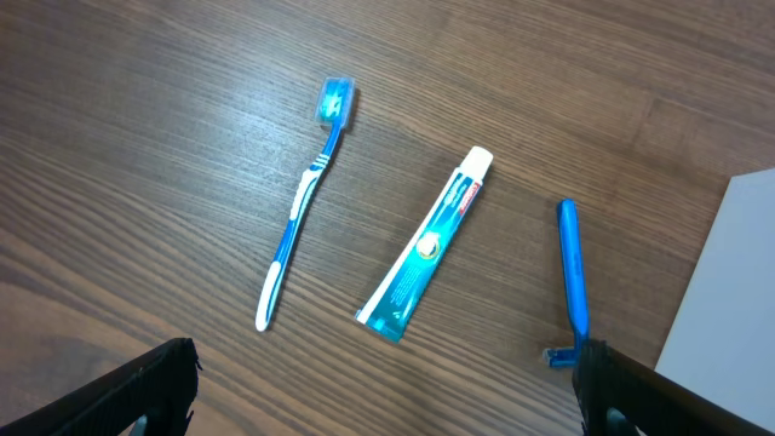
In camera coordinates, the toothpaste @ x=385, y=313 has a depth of 26.9 cm.
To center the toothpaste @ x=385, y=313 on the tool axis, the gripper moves 0.1 cm to the left and 10.3 cm down.
